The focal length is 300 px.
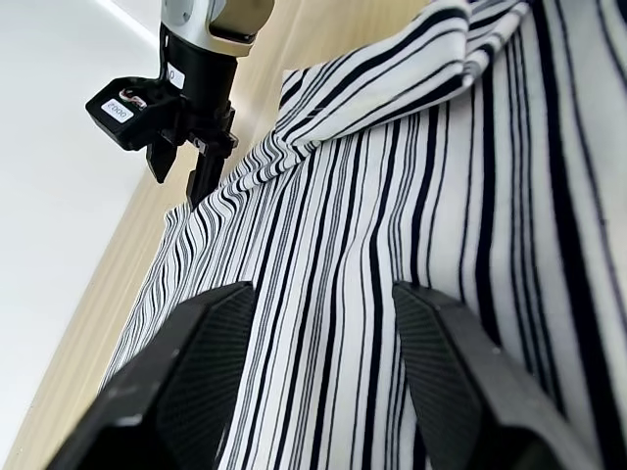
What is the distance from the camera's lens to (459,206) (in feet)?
0.369

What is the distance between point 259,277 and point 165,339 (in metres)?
0.129

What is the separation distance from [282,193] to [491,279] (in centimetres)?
14.8

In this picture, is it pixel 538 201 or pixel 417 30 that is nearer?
pixel 538 201

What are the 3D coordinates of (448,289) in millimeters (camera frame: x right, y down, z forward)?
(45, 12, 103)

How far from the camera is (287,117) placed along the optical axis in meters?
0.215

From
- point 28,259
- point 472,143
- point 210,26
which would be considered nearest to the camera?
point 472,143

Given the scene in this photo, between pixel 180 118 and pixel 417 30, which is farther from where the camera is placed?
pixel 180 118

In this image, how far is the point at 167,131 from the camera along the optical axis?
10.02 inches

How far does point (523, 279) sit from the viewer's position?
3.56 inches

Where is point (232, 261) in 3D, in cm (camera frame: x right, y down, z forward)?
(-6.5, 0.6, 22.6)

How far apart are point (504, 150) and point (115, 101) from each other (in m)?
0.264

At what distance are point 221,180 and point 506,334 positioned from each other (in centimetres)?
30.4

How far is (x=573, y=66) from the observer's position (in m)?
0.097

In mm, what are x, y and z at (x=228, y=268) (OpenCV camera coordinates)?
(-68, 12, 227)

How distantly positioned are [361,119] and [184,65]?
16.6cm

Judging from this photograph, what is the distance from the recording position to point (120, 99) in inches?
8.95

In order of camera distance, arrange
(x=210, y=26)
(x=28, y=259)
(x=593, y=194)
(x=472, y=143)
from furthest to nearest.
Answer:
(x=28, y=259)
(x=210, y=26)
(x=472, y=143)
(x=593, y=194)

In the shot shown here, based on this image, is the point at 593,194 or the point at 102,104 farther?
the point at 102,104

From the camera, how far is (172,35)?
0.730 ft

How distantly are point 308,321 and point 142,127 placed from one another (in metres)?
0.203

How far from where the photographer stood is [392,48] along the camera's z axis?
0.145 meters

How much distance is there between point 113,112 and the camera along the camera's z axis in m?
0.221
